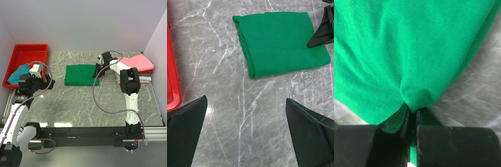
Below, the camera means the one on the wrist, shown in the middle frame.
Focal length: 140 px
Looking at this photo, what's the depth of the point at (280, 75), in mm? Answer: 396
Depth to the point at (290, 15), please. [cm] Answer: 46.3
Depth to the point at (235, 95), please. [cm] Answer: 34.7
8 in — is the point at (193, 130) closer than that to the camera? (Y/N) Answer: Y
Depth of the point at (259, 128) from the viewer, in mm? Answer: 337
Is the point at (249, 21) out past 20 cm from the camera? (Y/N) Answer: Y
